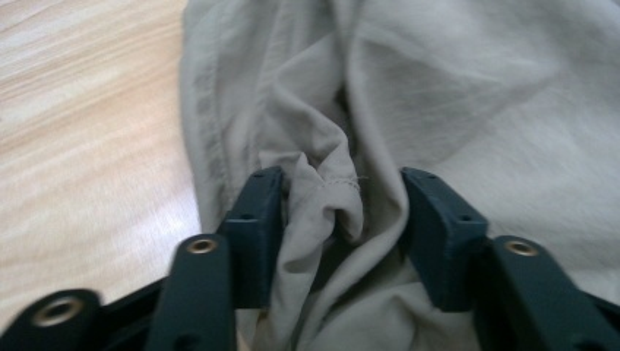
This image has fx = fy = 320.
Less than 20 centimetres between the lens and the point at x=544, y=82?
yes

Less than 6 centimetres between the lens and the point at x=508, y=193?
no

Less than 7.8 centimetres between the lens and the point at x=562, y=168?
no

